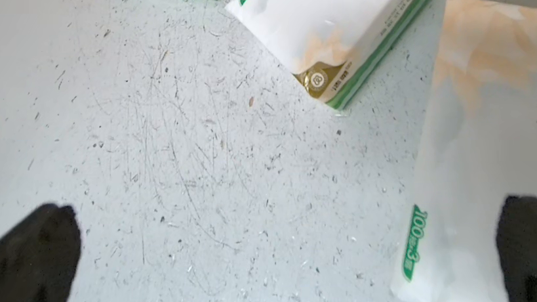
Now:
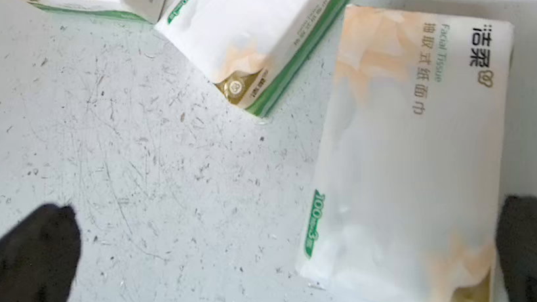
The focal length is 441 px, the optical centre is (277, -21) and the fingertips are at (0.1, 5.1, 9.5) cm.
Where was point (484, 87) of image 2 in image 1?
out of view
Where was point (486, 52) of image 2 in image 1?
out of view
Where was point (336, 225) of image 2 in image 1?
[441, 248]
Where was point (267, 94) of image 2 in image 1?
[348, 87]
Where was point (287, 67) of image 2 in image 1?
[370, 58]
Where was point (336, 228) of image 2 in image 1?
[441, 251]
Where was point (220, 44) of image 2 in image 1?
[300, 31]
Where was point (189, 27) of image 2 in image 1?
[264, 10]
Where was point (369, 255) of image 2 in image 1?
[483, 288]
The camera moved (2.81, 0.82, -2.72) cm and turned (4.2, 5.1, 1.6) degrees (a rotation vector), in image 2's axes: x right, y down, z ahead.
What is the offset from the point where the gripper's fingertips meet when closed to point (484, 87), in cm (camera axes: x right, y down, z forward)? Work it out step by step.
Same point in image 1: out of view, so can't triangulate
Depth by eye ≈ 21.6 cm
Right of the camera ≈ 10.2 cm
Down from the camera ≈ 5.0 cm
Offset = (right, down, depth) − fingertips = (10.2, 5.0, 21.6) − (0.1, 5.1, 9.5) = (10.1, -0.1, 12.1) cm
Between the fingers? no
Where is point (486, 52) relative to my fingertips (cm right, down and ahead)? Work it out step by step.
Same point in image 1: out of view, so can't triangulate
Depth by eye ≈ 22.3 cm
Right of the camera ≈ 10.6 cm
Down from the camera ≈ 3.4 cm
Offset = (right, down, depth) − fingertips = (10.6, 3.4, 22.3) − (0.1, 5.1, 9.5) = (10.5, -1.7, 12.8) cm
Between the fingers? no
